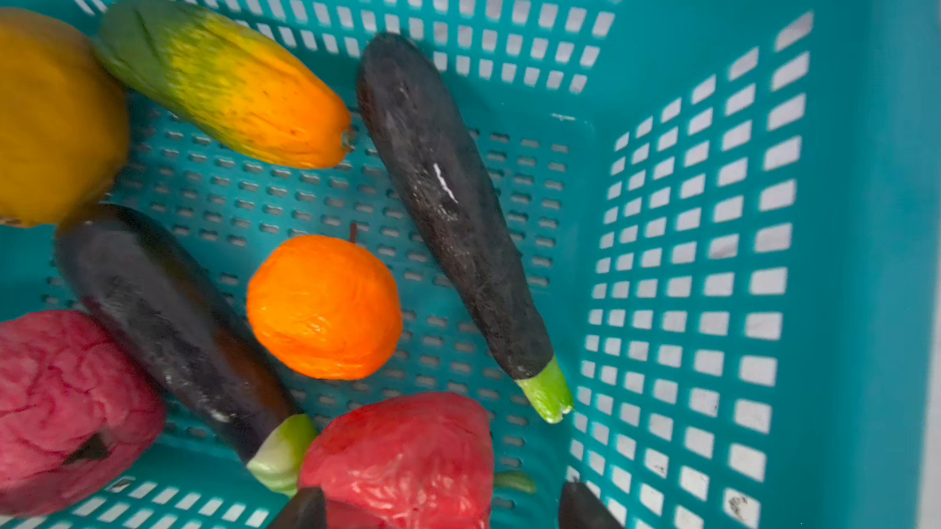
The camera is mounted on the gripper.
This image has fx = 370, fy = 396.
Q1. Which direction, right or left, would you tug the dark eggplant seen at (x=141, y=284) to get it farther from the middle of the image?
A1. Left

Q2. Starting at the middle of the photo, does the path to the dark eggplant head away from or towards the left border?
A2. Towards

